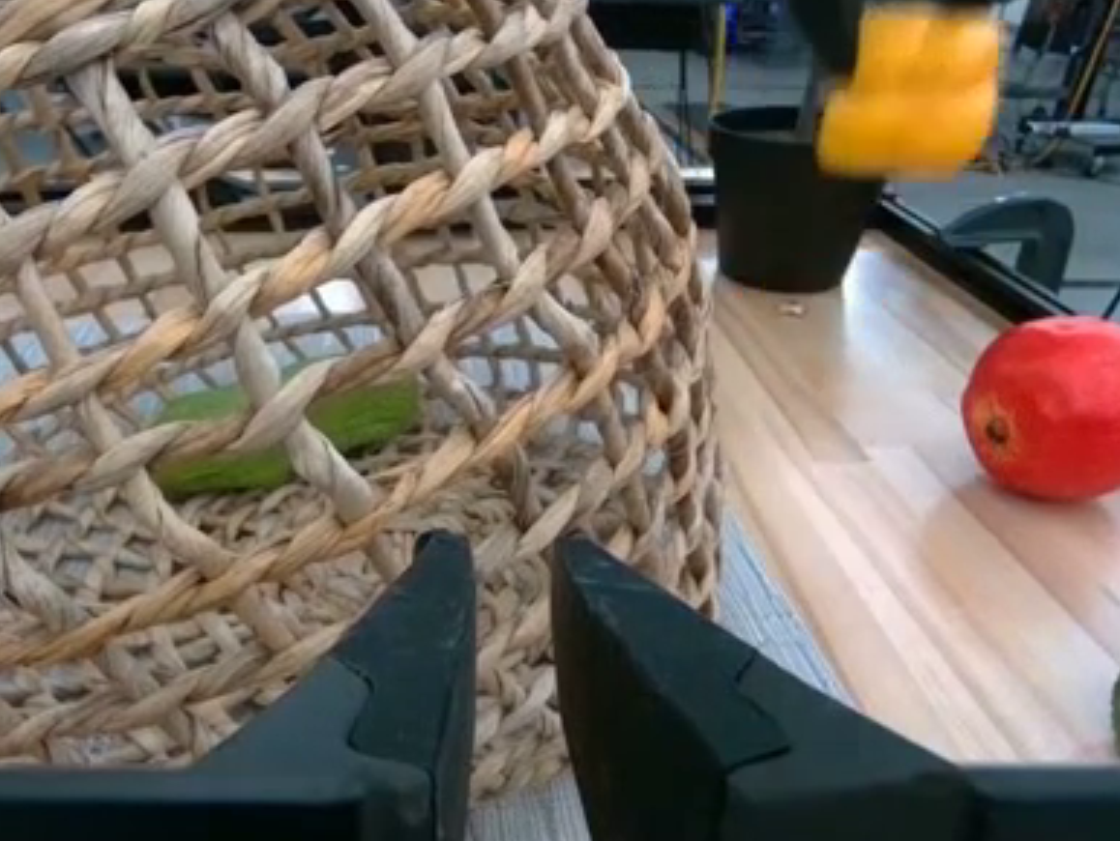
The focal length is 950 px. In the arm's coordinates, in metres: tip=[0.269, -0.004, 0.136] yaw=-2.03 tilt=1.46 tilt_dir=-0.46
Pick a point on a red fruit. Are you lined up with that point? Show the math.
Red fruit: at (1069, 398)
Going straight down, the gripper lands: below the picture
Offset right in the picture ≈ 0.238 m
Offset up in the picture ≈ 0.240 m
Picture right, in the arm's axes = (cos(yaw), sin(yaw)) = (cos(-2.03), sin(-2.03)) = (-0.443, -0.896)
Picture up, in the arm's axes = (-sin(yaw), cos(yaw)) = (0.896, -0.443)
Move = offset right × picture right + offset up × picture up = 0.238 × (-0.443, -0.896) + 0.240 × (0.896, -0.443) = (0.110, -0.320) m
New position = tip + move = (0.269, -0.004) + (0.110, -0.320) = (0.379, -0.324) m
Length of the move = √(0.110² + (-0.320)²) = 0.338 m
Lined up (within 0.02 m)? 0.338 ≥ 0.02, so no
